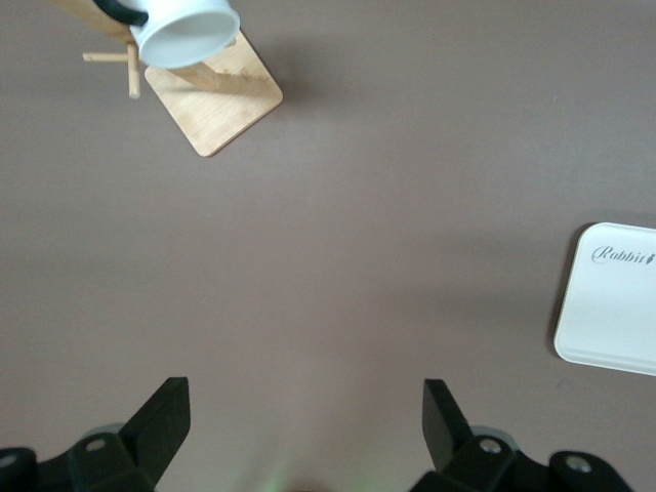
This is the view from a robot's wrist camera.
camera view, up or down, to get the fingers pointed at the black handle
Reply in plain English.
Answer: Nudge it up.
How far does the hand need to go straight ahead to be even with the black handle? Reply in plain English.
Answer: 6.0 inches or so.
